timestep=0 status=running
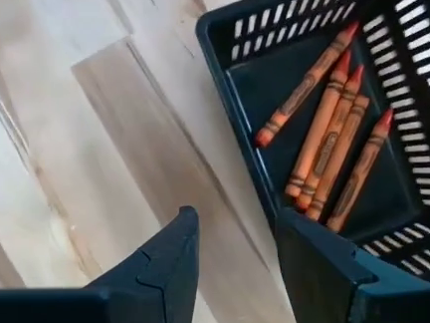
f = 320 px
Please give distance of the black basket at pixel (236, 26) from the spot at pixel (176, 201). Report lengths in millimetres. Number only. 103
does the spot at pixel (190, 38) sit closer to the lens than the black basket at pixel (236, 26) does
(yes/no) No.
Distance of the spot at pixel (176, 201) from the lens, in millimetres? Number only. 195
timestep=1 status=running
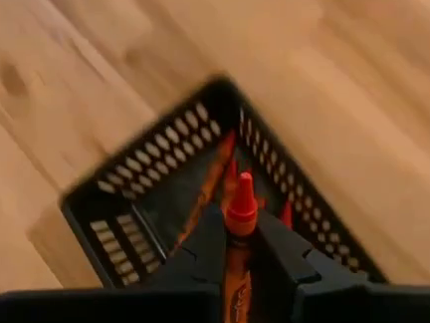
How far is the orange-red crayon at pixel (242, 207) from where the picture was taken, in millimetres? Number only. 92
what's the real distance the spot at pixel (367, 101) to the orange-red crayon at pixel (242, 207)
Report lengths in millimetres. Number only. 146
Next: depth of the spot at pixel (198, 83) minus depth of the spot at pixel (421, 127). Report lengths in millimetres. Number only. 32
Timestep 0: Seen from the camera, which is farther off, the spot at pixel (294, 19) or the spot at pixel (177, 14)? spot at pixel (177, 14)
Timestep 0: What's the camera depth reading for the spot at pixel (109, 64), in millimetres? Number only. 190
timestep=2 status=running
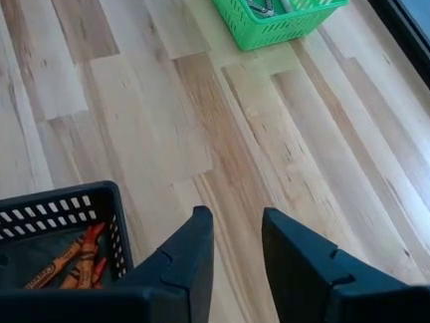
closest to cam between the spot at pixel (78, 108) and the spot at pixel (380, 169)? spot at pixel (78, 108)
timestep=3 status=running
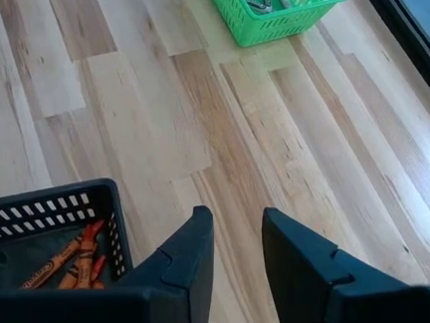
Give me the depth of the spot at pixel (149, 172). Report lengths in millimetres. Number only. 269
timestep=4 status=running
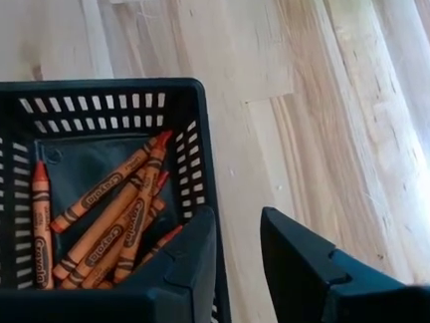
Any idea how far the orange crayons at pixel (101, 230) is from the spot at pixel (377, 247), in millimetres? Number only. 194
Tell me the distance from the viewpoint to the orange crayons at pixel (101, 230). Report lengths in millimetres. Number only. 189
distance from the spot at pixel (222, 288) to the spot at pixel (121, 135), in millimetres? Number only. 112
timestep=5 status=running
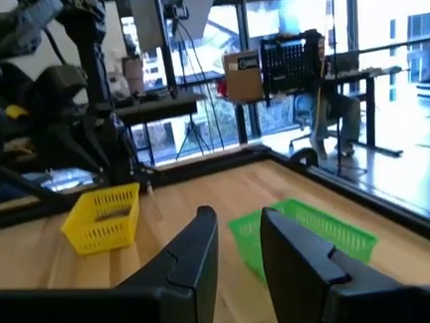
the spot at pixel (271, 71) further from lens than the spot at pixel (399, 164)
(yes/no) No.
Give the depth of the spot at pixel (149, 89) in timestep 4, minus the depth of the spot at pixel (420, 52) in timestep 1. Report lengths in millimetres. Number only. -28
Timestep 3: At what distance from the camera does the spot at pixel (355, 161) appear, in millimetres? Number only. 316
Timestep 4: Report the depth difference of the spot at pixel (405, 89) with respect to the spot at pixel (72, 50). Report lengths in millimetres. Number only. 53
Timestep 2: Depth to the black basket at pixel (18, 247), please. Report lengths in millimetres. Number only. 226
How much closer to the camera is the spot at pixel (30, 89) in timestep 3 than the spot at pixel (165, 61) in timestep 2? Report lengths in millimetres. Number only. 41
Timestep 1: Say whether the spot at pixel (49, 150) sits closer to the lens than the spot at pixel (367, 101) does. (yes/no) No.
